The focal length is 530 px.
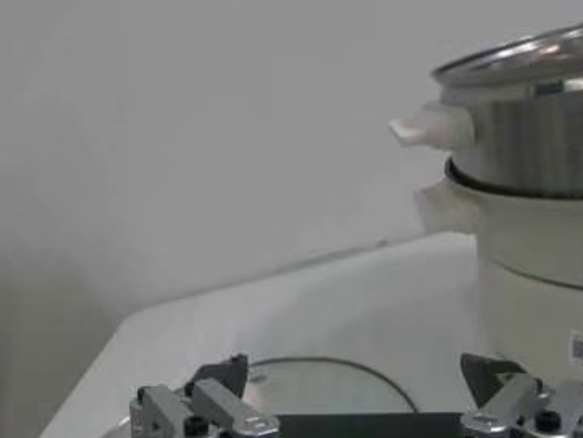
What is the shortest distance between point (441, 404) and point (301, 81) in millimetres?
417

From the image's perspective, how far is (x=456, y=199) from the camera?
1.157 feet

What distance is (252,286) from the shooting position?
0.688 m

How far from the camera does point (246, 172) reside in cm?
68.2

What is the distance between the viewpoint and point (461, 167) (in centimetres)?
36.0

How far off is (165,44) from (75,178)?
0.679 ft

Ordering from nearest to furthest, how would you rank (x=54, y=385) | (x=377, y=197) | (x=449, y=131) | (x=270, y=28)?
1. (x=449, y=131)
2. (x=270, y=28)
3. (x=377, y=197)
4. (x=54, y=385)

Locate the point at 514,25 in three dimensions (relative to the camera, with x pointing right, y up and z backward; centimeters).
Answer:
(26.2, 22.7, -61.1)

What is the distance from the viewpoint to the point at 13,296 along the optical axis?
749mm

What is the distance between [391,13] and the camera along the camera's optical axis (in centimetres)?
61.7

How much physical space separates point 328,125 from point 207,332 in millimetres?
286

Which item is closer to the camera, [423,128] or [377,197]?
[423,128]

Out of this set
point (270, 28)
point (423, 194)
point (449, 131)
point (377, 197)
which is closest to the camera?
point (449, 131)

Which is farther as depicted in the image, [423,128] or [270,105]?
[270,105]

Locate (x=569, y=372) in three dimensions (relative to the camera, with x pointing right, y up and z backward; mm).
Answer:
(170, -93, -308)

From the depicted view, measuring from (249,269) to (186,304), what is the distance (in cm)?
9.4

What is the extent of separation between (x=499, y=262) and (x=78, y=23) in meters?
0.554

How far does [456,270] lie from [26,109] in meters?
0.550

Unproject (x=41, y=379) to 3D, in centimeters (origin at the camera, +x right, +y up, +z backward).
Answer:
(-36.1, -23.2, -78.2)

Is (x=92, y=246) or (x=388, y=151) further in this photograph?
(x=92, y=246)

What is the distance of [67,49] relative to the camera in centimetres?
65.4

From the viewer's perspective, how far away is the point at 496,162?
0.310m

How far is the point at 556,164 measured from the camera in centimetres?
27.1
